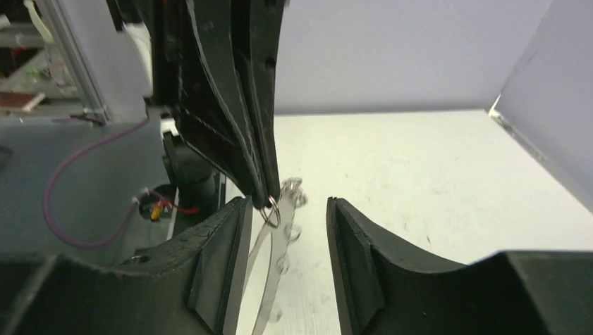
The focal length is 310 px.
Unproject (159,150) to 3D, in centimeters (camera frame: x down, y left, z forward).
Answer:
(-3.7, 29.4, 65.0)

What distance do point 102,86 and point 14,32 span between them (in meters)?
0.661

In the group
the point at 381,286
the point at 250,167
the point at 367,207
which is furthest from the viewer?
the point at 367,207

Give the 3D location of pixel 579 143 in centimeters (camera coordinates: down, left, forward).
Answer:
(-5.0, -60.1, 64.4)

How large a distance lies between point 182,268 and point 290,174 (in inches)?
21.99

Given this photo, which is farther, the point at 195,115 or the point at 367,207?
the point at 367,207

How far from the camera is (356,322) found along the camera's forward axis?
0.087 meters

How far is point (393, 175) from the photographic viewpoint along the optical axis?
2.091 ft

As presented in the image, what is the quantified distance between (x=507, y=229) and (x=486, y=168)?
166 millimetres

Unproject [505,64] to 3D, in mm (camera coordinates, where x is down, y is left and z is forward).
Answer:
(-266, -538, 783)

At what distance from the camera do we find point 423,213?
0.566 metres

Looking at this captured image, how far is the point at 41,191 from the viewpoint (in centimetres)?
55.0

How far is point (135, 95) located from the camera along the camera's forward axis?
0.703 meters

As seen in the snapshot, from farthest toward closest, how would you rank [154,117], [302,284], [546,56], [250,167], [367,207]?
[546,56]
[367,207]
[302,284]
[154,117]
[250,167]

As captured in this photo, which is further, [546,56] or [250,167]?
[546,56]

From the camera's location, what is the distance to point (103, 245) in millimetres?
476

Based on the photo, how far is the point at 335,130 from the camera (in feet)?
2.433

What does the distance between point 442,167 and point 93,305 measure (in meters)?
0.714

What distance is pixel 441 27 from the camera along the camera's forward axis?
2.272 feet

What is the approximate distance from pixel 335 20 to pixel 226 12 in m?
0.565

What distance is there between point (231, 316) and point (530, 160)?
0.824 meters

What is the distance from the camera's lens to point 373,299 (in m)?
0.069

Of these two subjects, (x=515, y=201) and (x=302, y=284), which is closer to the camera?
(x=302, y=284)
